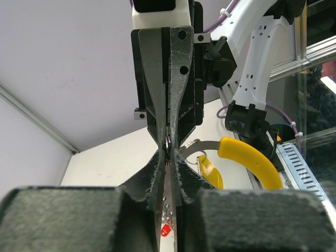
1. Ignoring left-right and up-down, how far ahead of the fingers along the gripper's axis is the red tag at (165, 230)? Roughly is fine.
5 cm
